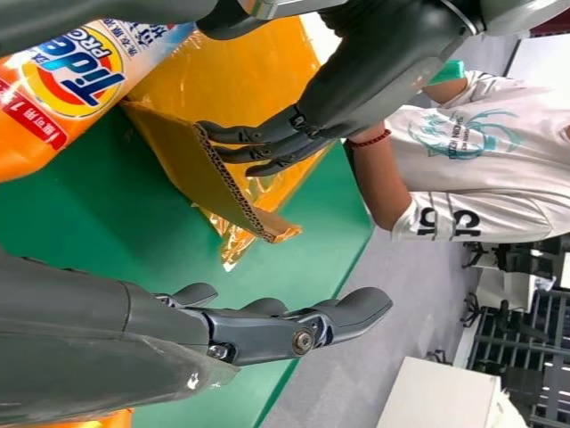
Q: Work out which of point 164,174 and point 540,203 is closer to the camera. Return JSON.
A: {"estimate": "point 164,174"}
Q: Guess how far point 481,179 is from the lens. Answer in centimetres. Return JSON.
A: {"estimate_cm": 64.3}
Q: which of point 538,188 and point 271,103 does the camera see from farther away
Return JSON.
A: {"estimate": "point 538,188"}
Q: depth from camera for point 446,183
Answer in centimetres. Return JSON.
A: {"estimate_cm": 66.9}
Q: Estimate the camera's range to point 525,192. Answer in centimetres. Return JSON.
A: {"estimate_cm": 62.4}
